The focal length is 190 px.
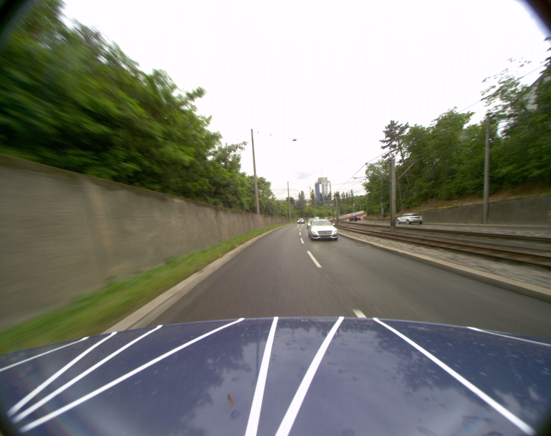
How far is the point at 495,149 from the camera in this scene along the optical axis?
814 inches

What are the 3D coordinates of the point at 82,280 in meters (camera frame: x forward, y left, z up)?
(3.50, 3.52, -1.08)

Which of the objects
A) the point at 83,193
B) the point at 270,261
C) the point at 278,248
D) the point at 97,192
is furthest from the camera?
the point at 278,248

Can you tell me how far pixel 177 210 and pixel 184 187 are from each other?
4.74m

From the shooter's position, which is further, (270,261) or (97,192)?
(270,261)

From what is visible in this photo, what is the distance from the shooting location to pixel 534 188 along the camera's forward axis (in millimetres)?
18625

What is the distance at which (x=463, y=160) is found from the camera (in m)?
27.8

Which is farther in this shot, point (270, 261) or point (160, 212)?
point (270, 261)

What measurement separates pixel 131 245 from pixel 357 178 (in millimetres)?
17253

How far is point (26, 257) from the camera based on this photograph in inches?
110

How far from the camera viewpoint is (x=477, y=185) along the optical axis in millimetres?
23612

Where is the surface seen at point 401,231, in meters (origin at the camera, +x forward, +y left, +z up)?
(17.08, -11.02, -0.97)

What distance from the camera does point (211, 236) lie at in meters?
9.83

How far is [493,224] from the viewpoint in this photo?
1974 cm

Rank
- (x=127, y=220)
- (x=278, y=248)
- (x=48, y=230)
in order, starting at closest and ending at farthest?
1. (x=48, y=230)
2. (x=127, y=220)
3. (x=278, y=248)

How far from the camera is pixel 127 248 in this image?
15.1 ft

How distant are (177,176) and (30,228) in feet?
26.5

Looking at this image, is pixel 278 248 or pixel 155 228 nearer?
pixel 155 228

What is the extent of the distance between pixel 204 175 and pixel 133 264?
380 inches

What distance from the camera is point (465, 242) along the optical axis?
10.1 m

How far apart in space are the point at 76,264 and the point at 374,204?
62738 millimetres

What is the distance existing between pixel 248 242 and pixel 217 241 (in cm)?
252

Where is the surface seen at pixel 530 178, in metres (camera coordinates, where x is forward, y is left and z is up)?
(19.15, -25.15, 4.15)
